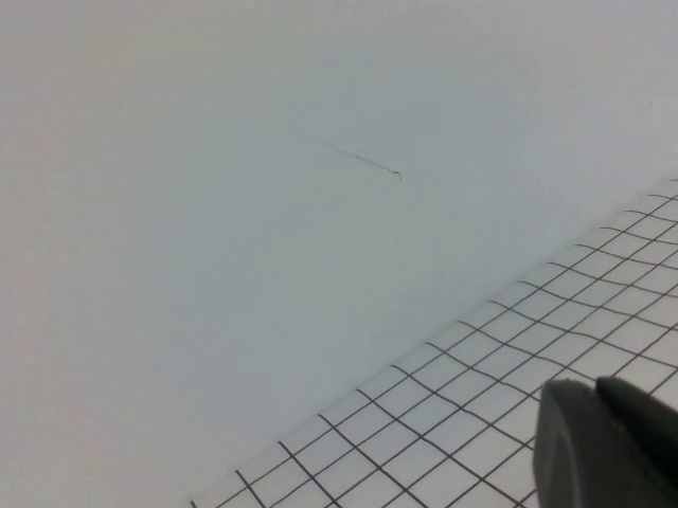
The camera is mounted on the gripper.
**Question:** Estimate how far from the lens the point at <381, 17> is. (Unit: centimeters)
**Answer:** 53.0 cm

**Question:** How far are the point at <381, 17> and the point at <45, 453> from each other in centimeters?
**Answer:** 43.2 cm

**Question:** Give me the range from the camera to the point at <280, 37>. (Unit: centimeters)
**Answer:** 48.7 cm

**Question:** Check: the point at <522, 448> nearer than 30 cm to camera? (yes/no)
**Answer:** no

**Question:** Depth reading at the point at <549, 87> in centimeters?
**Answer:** 65.9 cm

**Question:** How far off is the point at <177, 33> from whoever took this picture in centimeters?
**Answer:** 44.6 cm

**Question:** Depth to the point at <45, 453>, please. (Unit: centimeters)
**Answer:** 48.1 cm

